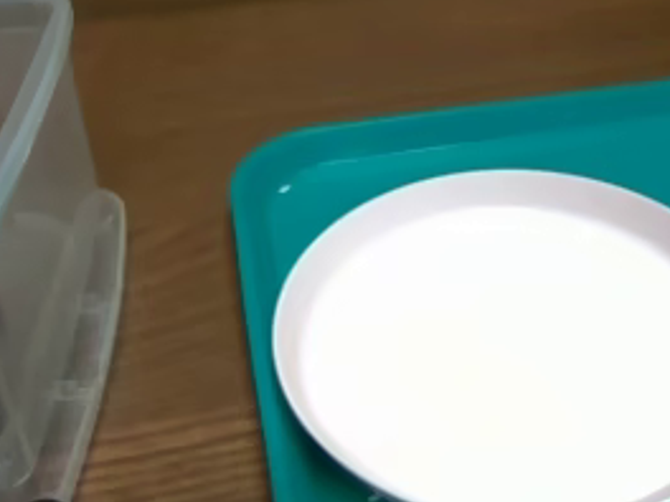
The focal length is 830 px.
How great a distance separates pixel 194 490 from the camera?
28.4 centimetres

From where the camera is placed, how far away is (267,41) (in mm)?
548

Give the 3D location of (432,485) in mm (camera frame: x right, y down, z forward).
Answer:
(32, 77, 267)

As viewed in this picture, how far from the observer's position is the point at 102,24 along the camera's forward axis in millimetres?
583

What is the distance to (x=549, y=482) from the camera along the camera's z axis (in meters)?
0.262

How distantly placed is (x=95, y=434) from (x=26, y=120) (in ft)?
0.361

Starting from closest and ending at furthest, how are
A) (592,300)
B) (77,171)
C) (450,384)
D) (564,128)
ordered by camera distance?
(450,384)
(592,300)
(77,171)
(564,128)

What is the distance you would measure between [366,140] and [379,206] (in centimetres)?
7.6

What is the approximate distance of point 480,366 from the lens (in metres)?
0.305

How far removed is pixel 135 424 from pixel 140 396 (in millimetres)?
13

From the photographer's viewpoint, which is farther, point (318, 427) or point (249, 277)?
point (249, 277)

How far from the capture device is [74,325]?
0.337 m

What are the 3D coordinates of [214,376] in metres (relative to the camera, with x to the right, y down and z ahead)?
(-0.044, 0.047, 0.323)

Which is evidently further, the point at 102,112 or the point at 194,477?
the point at 102,112

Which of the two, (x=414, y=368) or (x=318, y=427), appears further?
(x=414, y=368)

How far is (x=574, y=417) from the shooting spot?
0.928ft

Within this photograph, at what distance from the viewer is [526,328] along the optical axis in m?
0.318

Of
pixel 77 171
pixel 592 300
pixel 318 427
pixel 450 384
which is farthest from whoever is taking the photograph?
pixel 77 171

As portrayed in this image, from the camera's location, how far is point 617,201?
1.149 feet

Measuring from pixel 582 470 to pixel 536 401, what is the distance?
32mm

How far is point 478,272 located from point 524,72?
204 mm

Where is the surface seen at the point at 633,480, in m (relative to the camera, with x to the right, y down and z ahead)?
(0.098, 0.076, 0.259)

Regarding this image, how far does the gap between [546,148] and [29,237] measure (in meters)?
0.255
